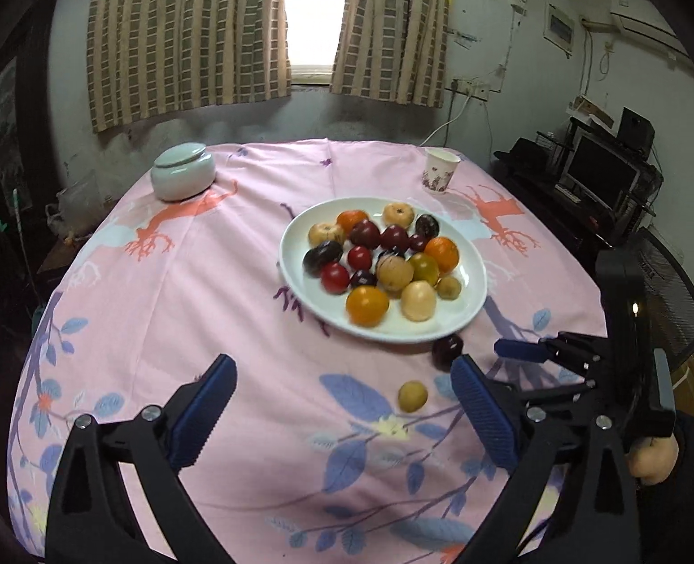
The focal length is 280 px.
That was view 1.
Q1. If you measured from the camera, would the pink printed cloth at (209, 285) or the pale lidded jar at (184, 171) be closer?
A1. Between the pink printed cloth at (209, 285) and the pale lidded jar at (184, 171), the one more in the foreground is the pink printed cloth.

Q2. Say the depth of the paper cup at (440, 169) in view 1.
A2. Along the camera's viewing axis, the paper cup at (440, 169) in view 1 is 0.476 m out.

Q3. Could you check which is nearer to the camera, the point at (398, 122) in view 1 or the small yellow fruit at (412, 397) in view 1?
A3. Of the point at (398, 122) in view 1 and the small yellow fruit at (412, 397) in view 1, the camera is closer to the small yellow fruit at (412, 397) in view 1.

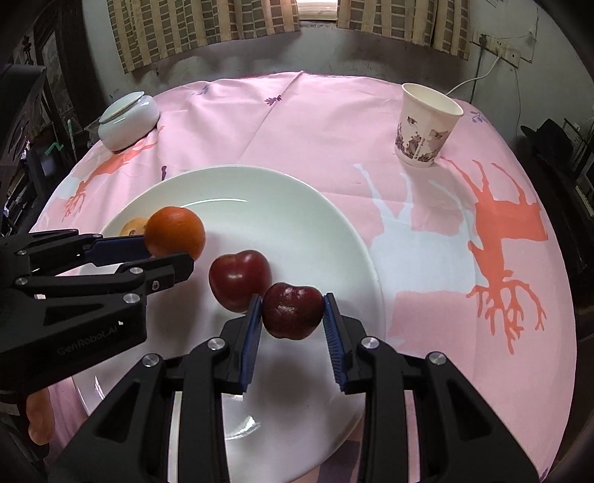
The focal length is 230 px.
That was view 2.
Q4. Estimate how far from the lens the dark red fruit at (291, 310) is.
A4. The dark red fruit at (291, 310) is at a depth of 0.106 m.

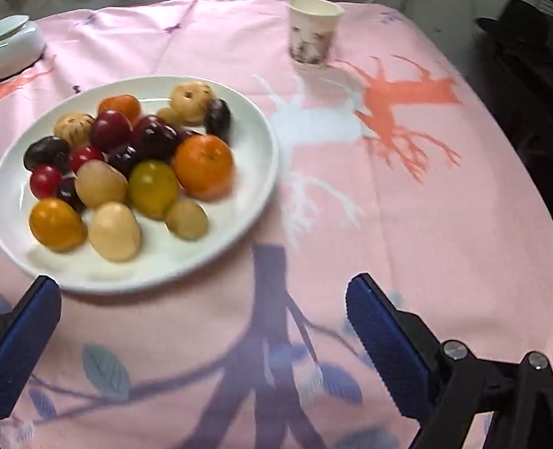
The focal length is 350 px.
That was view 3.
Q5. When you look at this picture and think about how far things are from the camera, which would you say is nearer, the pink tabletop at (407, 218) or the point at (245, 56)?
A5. Of the pink tabletop at (407, 218) and the point at (245, 56), the camera is closer to the pink tabletop at (407, 218).

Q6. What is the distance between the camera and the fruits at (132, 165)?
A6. The camera sees the fruits at (132, 165) at a depth of 0.255 m.

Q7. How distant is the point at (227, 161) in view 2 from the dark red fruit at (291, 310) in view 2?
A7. A string stretched from the dark red fruit at (291, 310) in view 2 to the point at (227, 161) in view 2 would measure 0.211 m.

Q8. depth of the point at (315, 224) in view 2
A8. Looking through the camera, the point at (315, 224) in view 2 is about 0.165 m away.

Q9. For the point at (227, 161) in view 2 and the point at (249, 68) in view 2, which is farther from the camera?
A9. Of the point at (227, 161) in view 2 and the point at (249, 68) in view 2, the more distant from the viewpoint is the point at (249, 68) in view 2.

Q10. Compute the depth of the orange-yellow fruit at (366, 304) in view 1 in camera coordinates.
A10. Seen from the camera, the orange-yellow fruit at (366, 304) in view 1 lies at a depth of 0.260 m.

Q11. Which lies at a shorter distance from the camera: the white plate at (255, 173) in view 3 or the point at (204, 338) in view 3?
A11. Of the white plate at (255, 173) in view 3 and the point at (204, 338) in view 3, nearest the camera position is the point at (204, 338) in view 3.

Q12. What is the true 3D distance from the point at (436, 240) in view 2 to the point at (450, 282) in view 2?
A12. The 3D distance between the point at (436, 240) in view 2 and the point at (450, 282) in view 2 comes to 0.039 m.

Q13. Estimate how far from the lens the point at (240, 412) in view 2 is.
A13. From the lens, the point at (240, 412) in view 2 is about 0.113 m away.

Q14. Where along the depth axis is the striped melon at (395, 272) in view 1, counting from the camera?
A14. Along the camera's viewing axis, the striped melon at (395, 272) in view 1 is 0.279 m out.

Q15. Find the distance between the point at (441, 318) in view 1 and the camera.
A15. The range from the camera to the point at (441, 318) in view 1 is 0.290 m.

